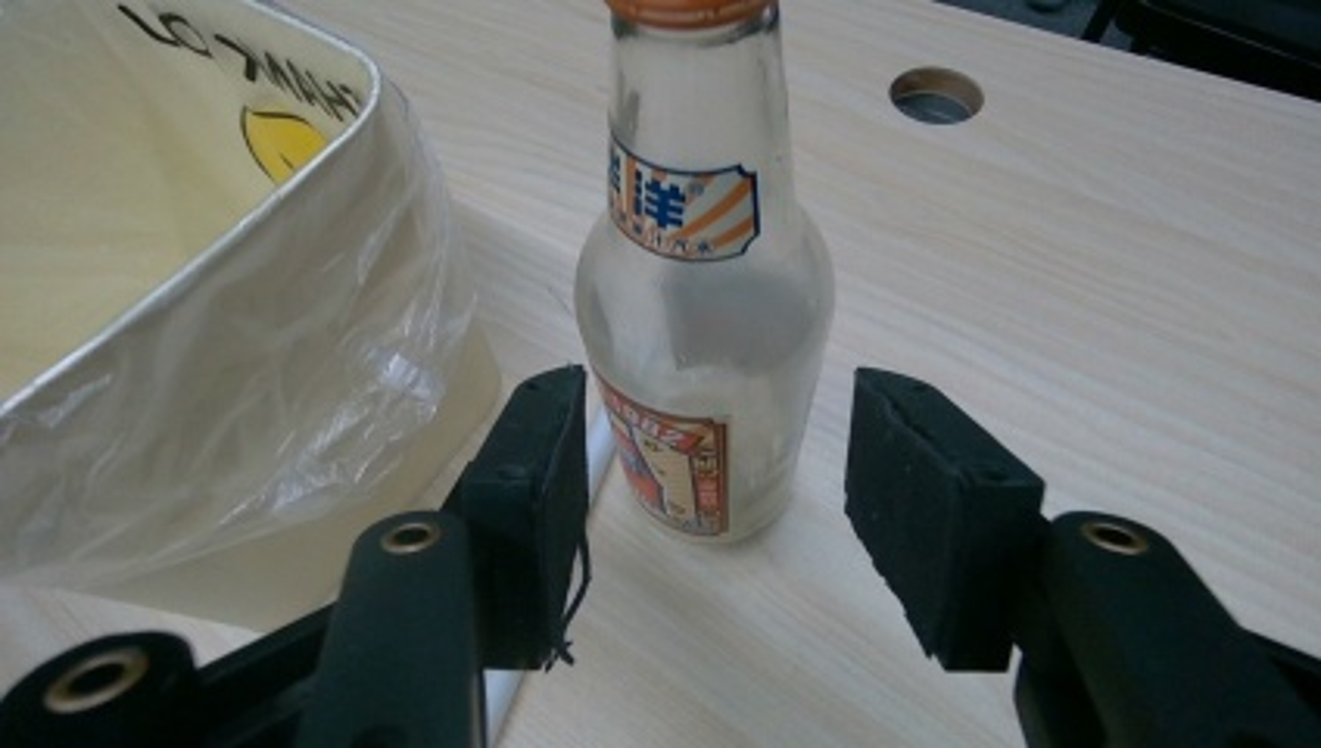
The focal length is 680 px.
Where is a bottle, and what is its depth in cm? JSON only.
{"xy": [702, 288], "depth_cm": 13.6}
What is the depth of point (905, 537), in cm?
8.4
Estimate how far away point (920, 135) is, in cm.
35.3
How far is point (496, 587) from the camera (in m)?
0.074
